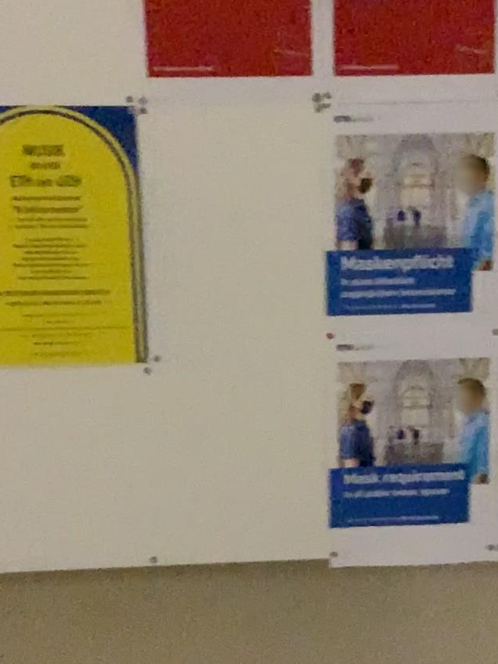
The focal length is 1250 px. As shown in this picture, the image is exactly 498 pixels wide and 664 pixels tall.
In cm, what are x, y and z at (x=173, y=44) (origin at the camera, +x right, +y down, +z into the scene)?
(-12, -45, 201)

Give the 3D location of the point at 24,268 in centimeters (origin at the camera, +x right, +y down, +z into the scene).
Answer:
(-36, -10, 207)

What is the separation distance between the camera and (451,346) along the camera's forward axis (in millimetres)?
2112

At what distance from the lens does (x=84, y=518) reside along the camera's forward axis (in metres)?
2.16

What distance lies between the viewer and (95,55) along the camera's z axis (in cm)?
202

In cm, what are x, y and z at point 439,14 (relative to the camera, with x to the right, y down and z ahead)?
(30, -51, 201)

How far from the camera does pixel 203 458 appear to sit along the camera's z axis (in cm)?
214

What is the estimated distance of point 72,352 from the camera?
2101 millimetres

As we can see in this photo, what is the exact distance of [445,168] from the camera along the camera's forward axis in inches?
81.1

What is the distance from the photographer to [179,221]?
2069 millimetres

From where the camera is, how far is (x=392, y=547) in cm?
217

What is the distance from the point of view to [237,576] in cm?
247
